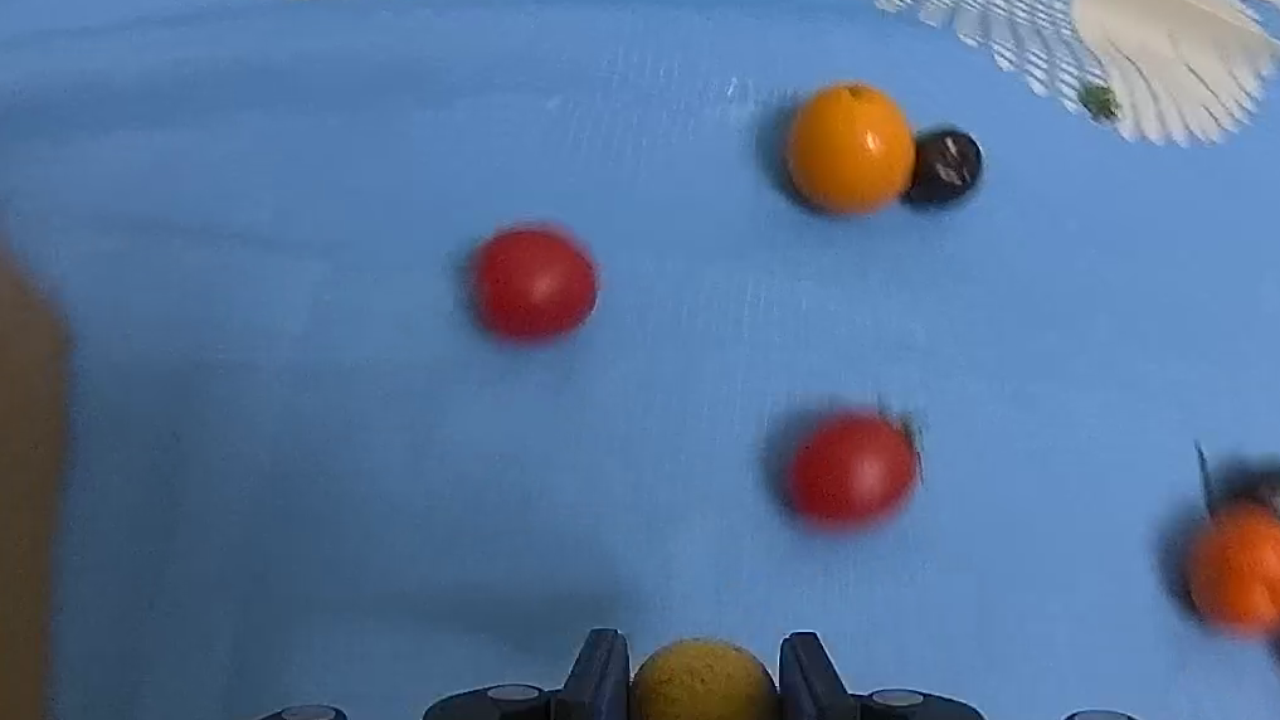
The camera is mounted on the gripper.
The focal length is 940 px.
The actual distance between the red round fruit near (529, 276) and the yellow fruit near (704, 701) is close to 132mm.
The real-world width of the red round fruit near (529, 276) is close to 32mm.
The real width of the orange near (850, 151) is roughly 37mm.
